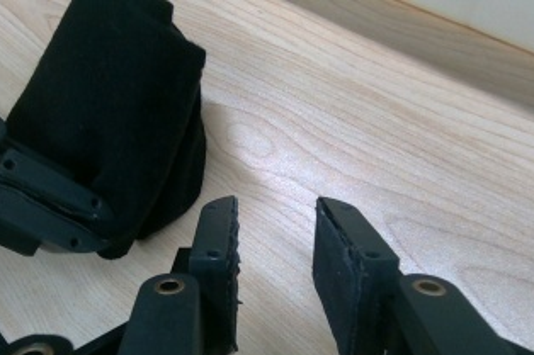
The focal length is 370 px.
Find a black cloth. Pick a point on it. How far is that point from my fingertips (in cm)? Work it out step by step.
Where the fingertips would meet: pixel (273, 225), depth ≈ 11.2 cm
Black cloth: pixel (106, 112), depth ≈ 11.8 cm
Ahead = object depth - fingertip depth = 11.8 - 11.2 = 0.6 cm
Right of the fingertips ≈ -5.3 cm
Down from the fingertips ≈ -3.5 cm
Total distance = √(ahead² + right² + down²) = √(0.6² + (-5.3)² + (-3.5)²) = 6.4 cm
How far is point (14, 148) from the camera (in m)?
0.116
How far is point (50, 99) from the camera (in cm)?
11.8
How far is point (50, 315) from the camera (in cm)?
15.4
